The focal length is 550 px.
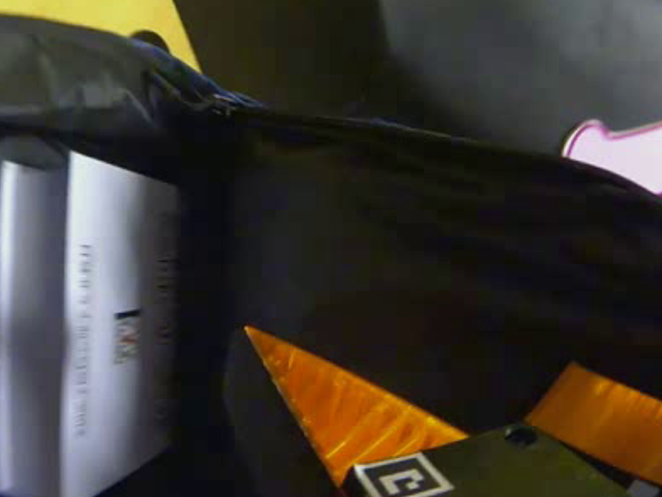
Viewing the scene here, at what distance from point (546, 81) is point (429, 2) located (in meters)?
0.110

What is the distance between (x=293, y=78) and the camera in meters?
0.357

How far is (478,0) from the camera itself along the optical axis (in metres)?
0.319

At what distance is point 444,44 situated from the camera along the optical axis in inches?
13.27

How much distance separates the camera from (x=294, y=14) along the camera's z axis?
32.9 cm

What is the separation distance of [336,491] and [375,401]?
0.114 feet

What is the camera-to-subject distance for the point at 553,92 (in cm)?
35.9

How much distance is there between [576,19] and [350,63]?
0.585ft

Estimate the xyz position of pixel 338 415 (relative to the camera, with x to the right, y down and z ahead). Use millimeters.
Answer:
(5, 42, 117)

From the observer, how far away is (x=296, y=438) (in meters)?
0.109

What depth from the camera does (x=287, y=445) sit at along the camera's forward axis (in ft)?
0.363

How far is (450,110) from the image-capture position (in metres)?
0.366

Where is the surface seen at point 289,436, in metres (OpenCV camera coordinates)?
(-0.005, 0.047, 0.111)

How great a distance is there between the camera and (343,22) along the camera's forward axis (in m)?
0.331

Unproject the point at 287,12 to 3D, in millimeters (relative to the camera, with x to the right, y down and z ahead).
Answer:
(-21, -177, 328)
